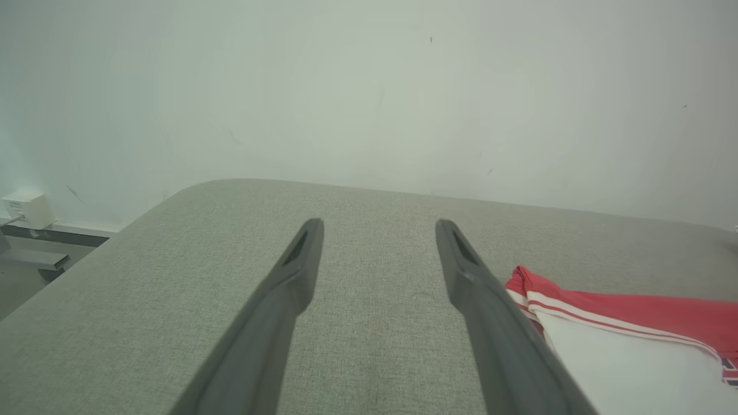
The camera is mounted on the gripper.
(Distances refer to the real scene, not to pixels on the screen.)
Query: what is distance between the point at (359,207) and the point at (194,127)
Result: Approx. 46.9 cm
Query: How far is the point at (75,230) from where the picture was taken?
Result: Approx. 75.2 cm
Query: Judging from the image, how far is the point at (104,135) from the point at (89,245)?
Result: Approx. 34.1 cm
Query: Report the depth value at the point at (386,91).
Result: Approx. 57.0 cm
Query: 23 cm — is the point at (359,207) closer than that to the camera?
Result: Nope
